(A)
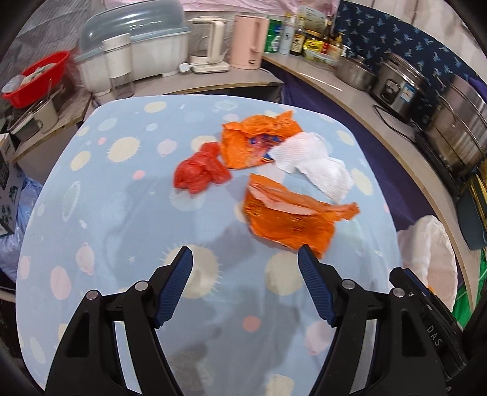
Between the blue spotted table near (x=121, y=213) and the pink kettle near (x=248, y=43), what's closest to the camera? blue spotted table
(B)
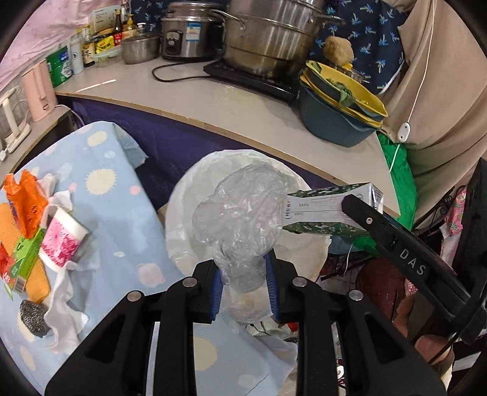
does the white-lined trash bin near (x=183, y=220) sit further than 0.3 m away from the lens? No
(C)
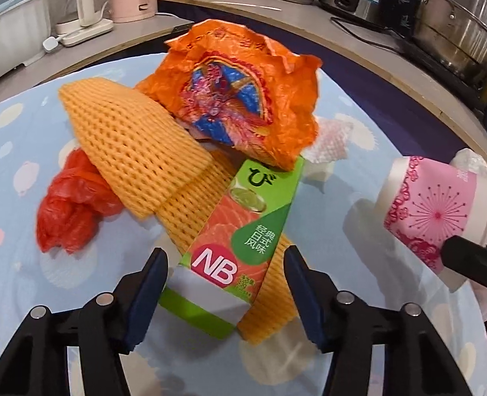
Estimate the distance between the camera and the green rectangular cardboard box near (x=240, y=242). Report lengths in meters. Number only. 0.119
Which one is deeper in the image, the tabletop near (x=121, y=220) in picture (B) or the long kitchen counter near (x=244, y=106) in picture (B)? long kitchen counter
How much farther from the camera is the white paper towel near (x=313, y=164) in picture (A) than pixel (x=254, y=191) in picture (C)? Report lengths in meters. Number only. 0.131
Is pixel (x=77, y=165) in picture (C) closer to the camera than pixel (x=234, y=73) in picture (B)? Yes
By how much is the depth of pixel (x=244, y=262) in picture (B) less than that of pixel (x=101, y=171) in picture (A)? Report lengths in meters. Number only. 0.131
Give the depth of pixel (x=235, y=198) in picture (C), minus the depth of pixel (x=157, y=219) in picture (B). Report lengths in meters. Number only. -0.133
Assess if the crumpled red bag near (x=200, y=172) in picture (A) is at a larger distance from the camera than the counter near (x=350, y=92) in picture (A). No
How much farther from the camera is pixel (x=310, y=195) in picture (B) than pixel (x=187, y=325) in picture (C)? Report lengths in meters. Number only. 0.049
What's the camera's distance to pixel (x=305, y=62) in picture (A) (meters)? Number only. 0.699
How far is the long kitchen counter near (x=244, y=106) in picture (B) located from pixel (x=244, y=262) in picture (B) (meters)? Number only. 0.397
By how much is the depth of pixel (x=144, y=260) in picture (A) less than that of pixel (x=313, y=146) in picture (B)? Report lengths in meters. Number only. 0.199
